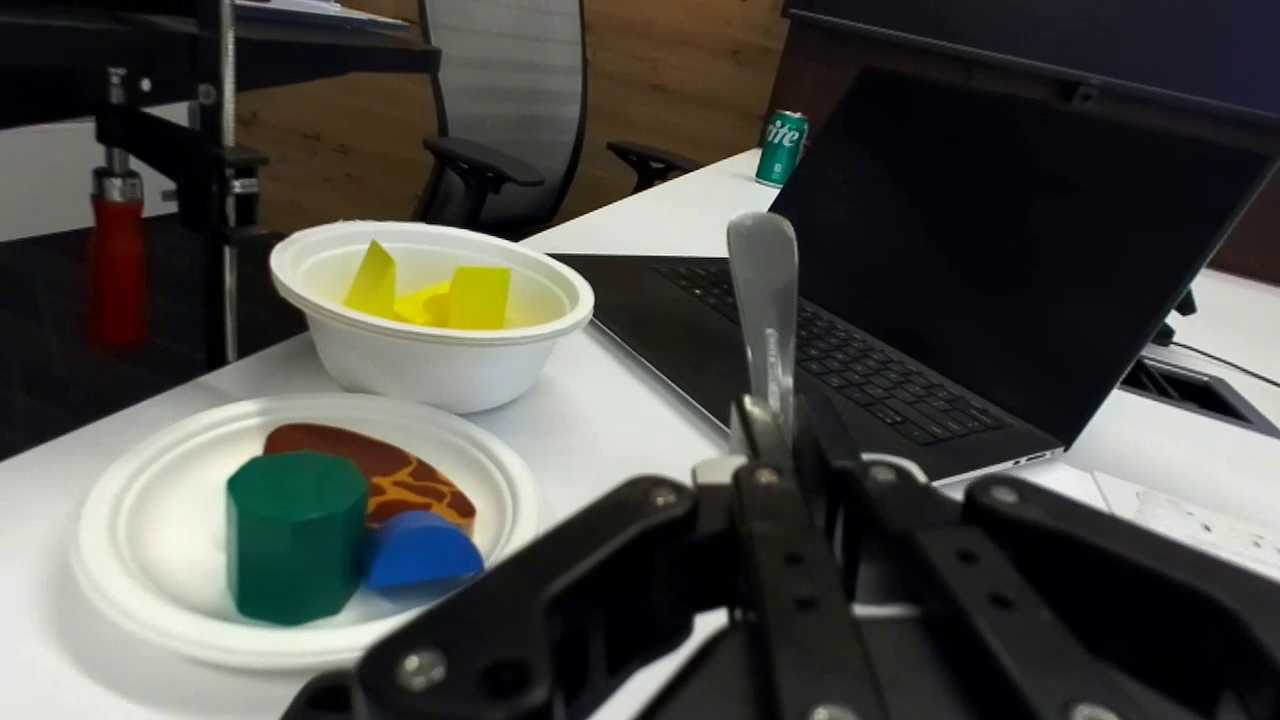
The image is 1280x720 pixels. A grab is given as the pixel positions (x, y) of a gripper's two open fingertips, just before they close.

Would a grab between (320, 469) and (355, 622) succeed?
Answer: Yes

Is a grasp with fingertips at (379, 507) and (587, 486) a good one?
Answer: No

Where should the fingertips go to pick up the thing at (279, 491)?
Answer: [[202, 534], [466, 521]]

